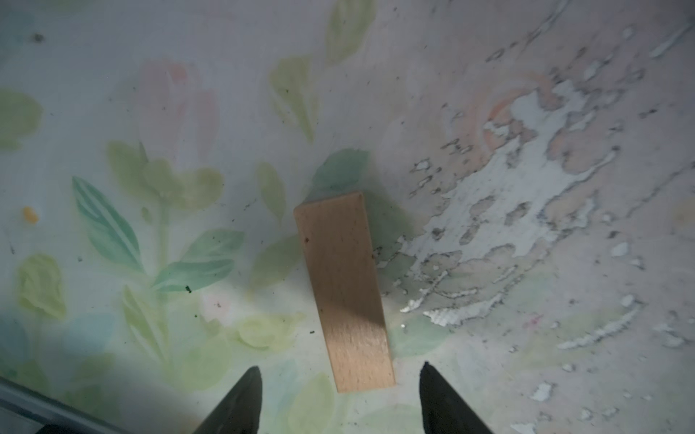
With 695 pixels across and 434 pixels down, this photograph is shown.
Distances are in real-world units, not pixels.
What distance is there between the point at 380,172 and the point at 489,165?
0.151 ft

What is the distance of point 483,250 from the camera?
4.42 inches

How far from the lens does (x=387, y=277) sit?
0.118m

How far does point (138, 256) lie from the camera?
123mm

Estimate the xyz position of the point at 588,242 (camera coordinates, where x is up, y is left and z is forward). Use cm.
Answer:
(-0.4, -11.1, 10.9)

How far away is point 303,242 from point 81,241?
117 millimetres

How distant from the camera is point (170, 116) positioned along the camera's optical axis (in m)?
0.106

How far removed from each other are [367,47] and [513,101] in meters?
0.062

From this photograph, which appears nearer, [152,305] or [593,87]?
[593,87]

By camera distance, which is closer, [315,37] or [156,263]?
[315,37]

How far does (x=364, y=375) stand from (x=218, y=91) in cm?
13.5

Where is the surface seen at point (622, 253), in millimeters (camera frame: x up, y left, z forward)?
(-9, -127, 109)

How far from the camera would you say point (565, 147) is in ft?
0.328

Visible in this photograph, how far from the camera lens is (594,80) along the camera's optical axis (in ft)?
0.308

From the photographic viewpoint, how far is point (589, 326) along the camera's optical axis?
118 millimetres

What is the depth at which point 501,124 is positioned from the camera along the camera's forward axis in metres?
0.099

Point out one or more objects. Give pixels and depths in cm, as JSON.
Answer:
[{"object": "plain tan block", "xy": [344, 293], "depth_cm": 10.5}]
